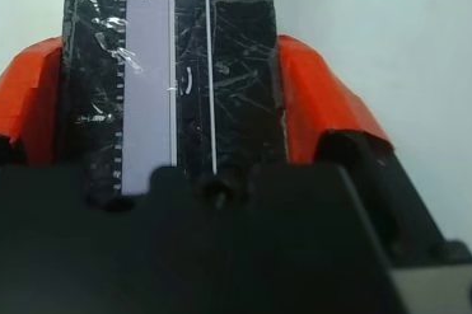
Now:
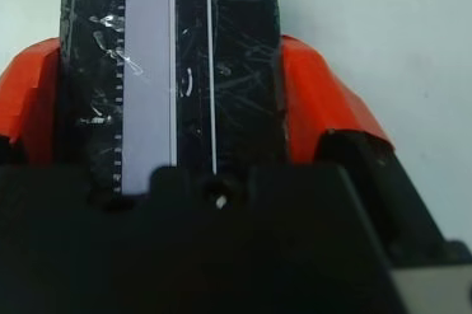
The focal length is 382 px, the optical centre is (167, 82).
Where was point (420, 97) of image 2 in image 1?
out of view
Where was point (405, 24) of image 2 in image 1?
out of view
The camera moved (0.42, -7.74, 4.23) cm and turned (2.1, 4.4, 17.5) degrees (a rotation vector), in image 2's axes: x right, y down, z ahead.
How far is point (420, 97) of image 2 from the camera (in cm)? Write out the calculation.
In image 1: out of view, so can't triangulate
Depth by eye ≈ 11.7 cm
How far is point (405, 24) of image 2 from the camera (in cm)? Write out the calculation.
In image 1: out of view, so can't triangulate
Depth by eye ≈ 12.6 cm
